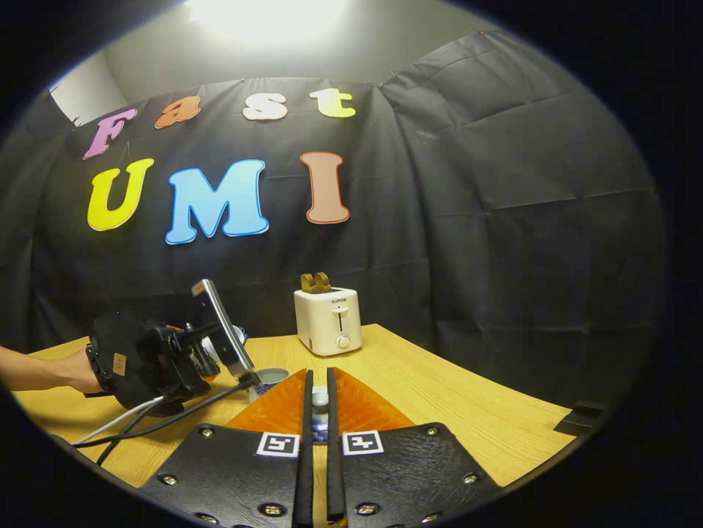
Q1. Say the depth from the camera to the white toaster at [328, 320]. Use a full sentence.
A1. The white toaster at [328, 320] appears at a camera distance of 0.495 metres.

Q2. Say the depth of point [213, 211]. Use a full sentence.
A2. Point [213, 211] appears at a camera distance of 0.648 metres.

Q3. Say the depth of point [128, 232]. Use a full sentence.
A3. Point [128, 232] appears at a camera distance of 0.516 metres.

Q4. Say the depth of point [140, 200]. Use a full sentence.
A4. Point [140, 200] appears at a camera distance of 0.542 metres.

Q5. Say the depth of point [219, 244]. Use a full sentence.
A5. Point [219, 244] appears at a camera distance of 0.652 metres.

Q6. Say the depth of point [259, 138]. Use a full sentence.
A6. Point [259, 138] appears at a camera distance of 0.735 metres.

